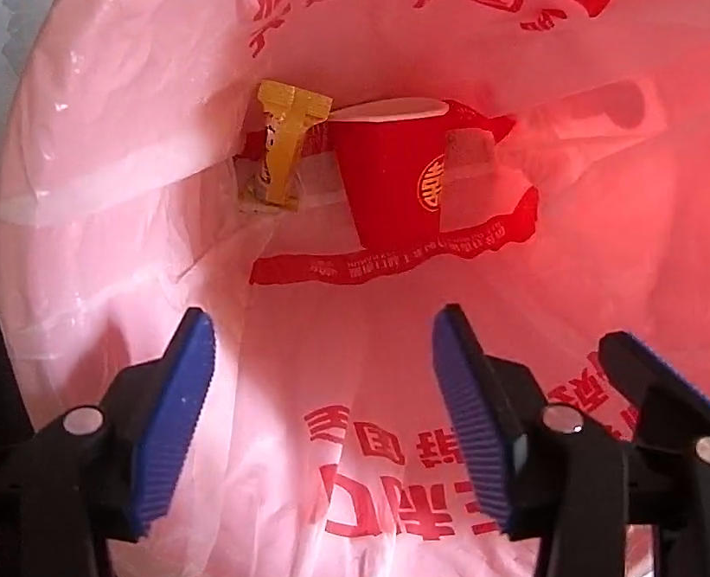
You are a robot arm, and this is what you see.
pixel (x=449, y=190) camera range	35.6 cm.
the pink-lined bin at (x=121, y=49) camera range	9.4 cm.
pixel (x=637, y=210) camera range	22.9 cm.
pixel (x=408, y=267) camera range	34.2 cm.
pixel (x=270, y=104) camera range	27.1 cm.
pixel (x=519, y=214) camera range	32.4 cm.
